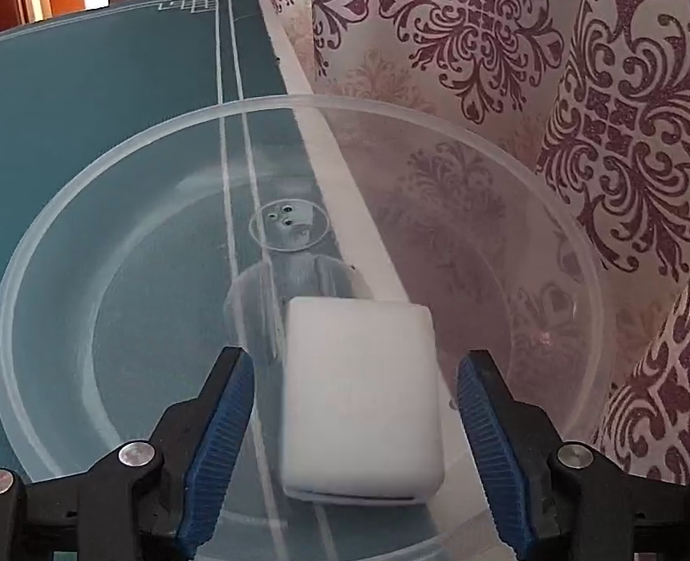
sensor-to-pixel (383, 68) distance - 28 cm
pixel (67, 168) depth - 26 cm
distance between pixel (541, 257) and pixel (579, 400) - 8 cm
